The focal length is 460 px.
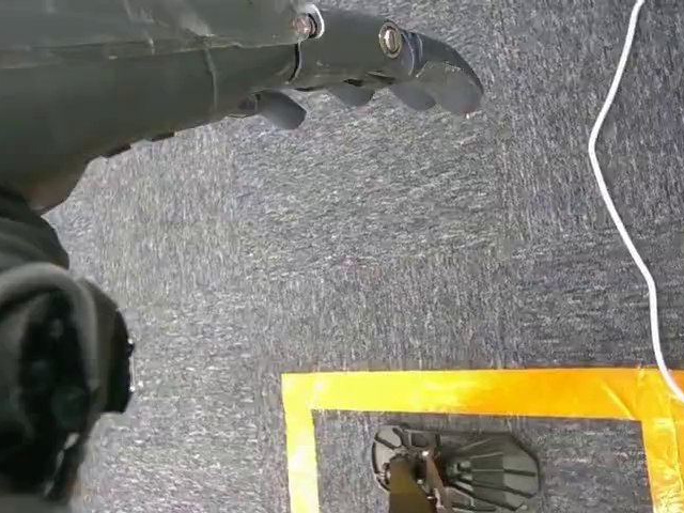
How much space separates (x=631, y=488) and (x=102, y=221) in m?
1.14

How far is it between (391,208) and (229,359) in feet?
1.39

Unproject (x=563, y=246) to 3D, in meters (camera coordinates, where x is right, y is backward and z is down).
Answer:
(0.275, -0.548, -0.013)

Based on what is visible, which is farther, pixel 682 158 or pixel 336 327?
pixel 336 327

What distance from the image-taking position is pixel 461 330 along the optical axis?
0.62 metres

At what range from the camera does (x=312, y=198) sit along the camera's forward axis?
76.8cm

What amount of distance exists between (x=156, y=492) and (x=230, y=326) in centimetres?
41.7

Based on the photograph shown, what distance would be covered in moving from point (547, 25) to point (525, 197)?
0.742ft

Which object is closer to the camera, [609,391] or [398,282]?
[609,391]

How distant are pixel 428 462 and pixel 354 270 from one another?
11.59 inches

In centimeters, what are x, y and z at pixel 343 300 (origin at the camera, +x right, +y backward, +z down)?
(0.4, -72.5, 7.0)

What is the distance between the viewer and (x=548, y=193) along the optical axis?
56.2 cm

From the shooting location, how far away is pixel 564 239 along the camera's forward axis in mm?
548

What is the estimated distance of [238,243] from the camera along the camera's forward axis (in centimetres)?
85.5

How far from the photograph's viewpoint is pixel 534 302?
0.56 metres

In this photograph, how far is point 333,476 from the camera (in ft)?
2.38

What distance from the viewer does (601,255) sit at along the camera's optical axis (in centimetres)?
52.4

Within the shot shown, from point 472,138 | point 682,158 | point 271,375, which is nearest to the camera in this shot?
point 682,158

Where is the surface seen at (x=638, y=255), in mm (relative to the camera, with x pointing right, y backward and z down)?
(341, -501, -1)

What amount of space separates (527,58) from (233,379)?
0.71 meters

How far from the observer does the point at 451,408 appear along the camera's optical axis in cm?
61.6

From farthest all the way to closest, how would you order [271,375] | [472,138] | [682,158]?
1. [271,375]
2. [472,138]
3. [682,158]

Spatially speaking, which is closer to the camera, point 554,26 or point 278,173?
point 554,26
